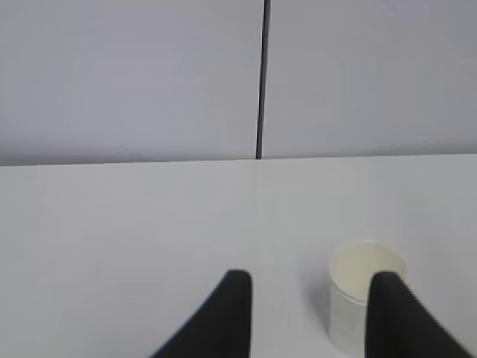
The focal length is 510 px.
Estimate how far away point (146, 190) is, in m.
0.639
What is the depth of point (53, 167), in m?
0.663
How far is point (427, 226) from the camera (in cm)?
62.6
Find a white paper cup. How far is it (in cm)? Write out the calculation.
Position in the image: (358, 260)
Opposite edges: (330, 337), (381, 242)
Apparent size = sqrt((381 - 330)^2 + (337 - 242)^2) = 108 px
True size: about 9.9 cm
Distance = focal length * true size / apparent size = 510 * 9.9 / 108 = 46.8 cm
